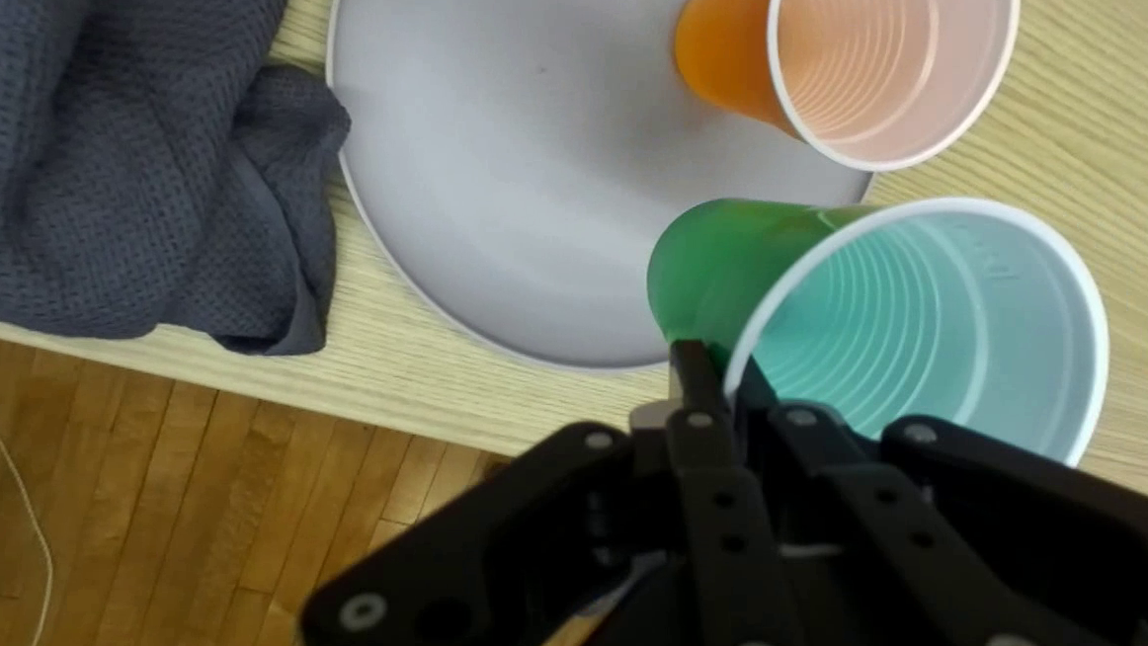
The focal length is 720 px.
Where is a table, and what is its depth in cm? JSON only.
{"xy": [385, 368], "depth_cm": 35.8}
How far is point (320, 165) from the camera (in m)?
0.292
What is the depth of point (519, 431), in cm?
38.7
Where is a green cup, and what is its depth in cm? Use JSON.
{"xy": [869, 320], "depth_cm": 22.4}
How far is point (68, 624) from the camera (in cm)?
138.5
